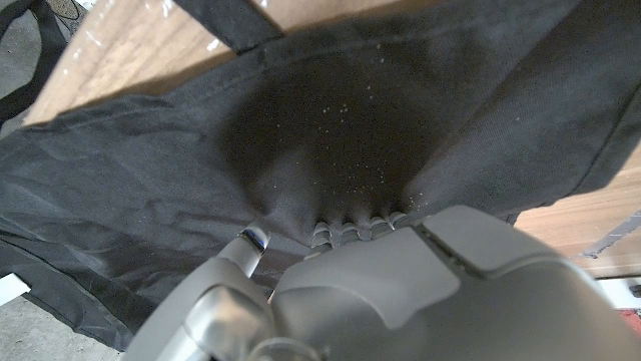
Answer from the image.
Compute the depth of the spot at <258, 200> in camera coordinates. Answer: 12.9 centimeters
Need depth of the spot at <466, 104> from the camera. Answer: 8.8 centimeters
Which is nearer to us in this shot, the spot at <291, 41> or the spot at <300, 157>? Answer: the spot at <291, 41>
